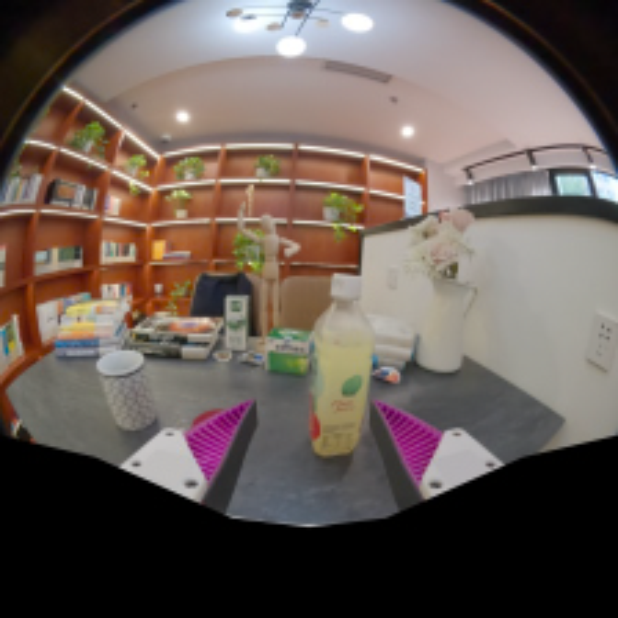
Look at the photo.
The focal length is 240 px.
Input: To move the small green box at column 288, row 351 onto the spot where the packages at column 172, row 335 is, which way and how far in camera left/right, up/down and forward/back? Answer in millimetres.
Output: 294 to the left; 22 up; 37 forward
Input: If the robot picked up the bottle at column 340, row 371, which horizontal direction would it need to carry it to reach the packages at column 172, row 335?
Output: left
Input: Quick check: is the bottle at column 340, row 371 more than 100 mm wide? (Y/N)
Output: N
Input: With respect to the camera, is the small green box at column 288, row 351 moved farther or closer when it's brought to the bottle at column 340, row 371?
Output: closer
